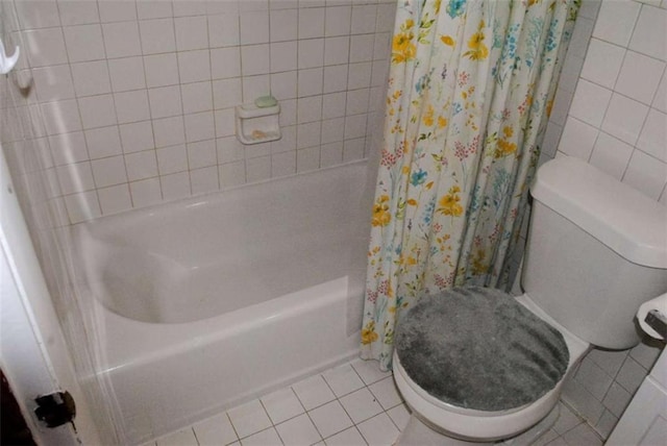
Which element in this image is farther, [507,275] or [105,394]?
[507,275]

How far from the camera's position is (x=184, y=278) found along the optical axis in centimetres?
211

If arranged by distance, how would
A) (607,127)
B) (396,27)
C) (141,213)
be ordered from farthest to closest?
(141,213)
(607,127)
(396,27)

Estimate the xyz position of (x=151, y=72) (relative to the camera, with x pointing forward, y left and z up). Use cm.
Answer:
(176, 57, 47)

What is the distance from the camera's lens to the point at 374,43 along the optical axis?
2.10 metres

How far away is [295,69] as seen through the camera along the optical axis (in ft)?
6.56

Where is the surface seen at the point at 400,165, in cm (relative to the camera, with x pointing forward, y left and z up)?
(151, -18, 16)

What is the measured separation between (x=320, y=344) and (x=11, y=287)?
55.5 inches

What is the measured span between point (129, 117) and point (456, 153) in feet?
3.38

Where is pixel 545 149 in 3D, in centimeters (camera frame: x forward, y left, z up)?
(180, -68, 24)

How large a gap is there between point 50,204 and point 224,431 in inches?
34.6

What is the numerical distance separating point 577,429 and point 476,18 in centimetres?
133

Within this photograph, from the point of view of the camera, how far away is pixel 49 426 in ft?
1.83

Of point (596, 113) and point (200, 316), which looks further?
point (200, 316)

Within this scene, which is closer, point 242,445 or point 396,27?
point 396,27

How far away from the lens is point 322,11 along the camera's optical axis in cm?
193

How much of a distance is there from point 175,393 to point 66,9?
1.12 m

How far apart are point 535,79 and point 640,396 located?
2.93ft

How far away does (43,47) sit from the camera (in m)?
1.58

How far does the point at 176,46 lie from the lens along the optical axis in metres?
1.75

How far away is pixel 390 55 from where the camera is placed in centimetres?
136

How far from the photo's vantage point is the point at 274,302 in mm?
1692

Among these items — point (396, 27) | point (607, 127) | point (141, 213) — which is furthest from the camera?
point (141, 213)
